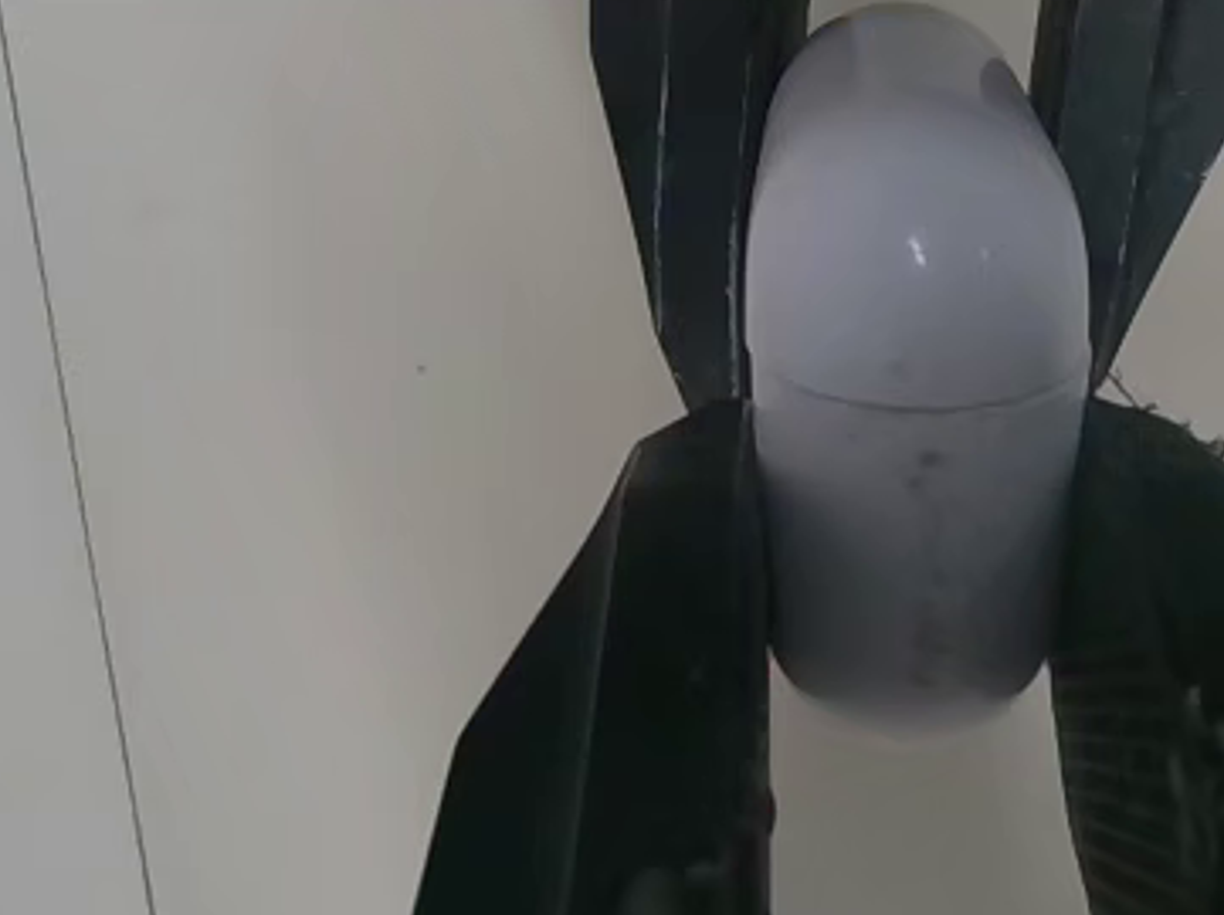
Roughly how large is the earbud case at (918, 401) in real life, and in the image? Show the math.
Real size ~ 4.7 cm
Edges: (918, 5), (918, 713)
Size in the image = 713 - 5 = 708 px
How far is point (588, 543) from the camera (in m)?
0.08
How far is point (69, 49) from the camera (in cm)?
26.8
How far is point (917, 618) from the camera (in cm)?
8.1
